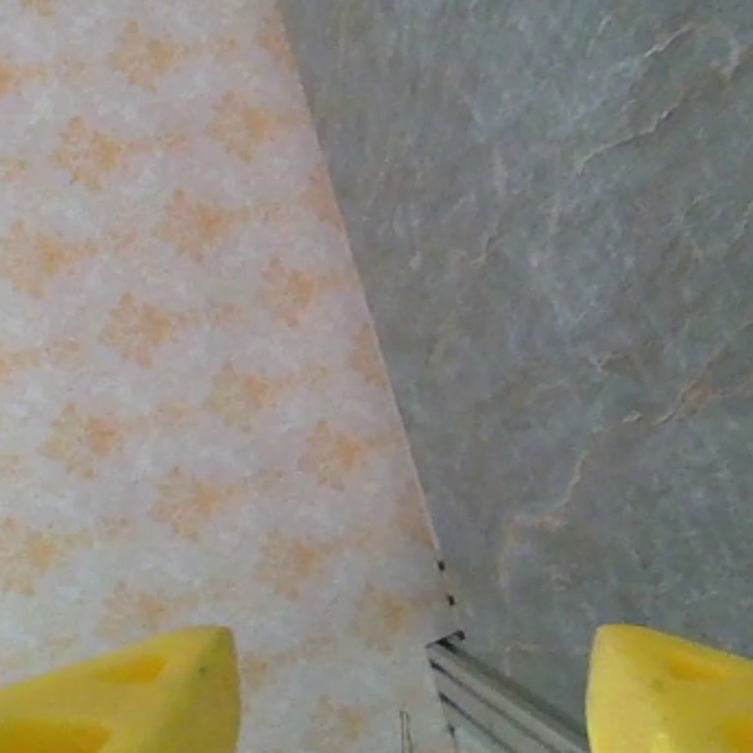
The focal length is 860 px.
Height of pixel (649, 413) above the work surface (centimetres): 0.0
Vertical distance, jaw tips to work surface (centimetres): 17.9
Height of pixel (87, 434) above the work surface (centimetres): 21.0
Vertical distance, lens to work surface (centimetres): 20.3
